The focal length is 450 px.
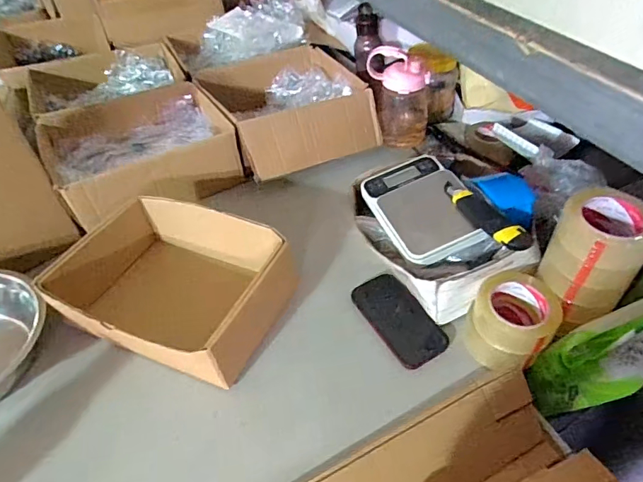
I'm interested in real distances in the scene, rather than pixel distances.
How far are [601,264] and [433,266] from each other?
22.7 cm

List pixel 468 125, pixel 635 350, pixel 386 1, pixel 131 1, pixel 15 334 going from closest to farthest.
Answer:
pixel 635 350 → pixel 15 334 → pixel 386 1 → pixel 468 125 → pixel 131 1

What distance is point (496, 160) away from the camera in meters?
0.964

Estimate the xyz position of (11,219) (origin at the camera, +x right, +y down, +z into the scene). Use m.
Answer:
(-0.488, -0.034, 0.758)

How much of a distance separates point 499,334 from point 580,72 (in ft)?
1.177

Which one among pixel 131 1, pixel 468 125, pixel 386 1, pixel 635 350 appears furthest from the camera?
pixel 131 1

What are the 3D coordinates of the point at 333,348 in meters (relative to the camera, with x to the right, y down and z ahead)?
(0.021, 0.168, 0.708)

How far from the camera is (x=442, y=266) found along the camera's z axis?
67.4cm

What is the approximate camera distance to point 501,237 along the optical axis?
2.062 feet

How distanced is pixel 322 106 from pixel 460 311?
52.3 centimetres

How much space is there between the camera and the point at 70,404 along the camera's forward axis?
2.144 ft

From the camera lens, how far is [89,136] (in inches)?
37.85

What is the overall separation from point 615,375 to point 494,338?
0.722 ft

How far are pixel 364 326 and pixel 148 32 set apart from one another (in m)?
1.010

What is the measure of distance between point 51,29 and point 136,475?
1.252 meters

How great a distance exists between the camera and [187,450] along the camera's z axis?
2.085 feet

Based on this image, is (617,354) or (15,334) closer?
(617,354)

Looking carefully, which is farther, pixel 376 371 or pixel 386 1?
pixel 386 1

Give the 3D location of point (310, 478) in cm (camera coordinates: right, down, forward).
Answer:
(-1.2, 28.2, 53.8)

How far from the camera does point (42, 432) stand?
2.071ft

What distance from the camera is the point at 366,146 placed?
3.225 feet

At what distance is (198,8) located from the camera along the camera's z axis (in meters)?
1.260

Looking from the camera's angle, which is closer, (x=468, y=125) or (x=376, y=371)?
(x=376, y=371)
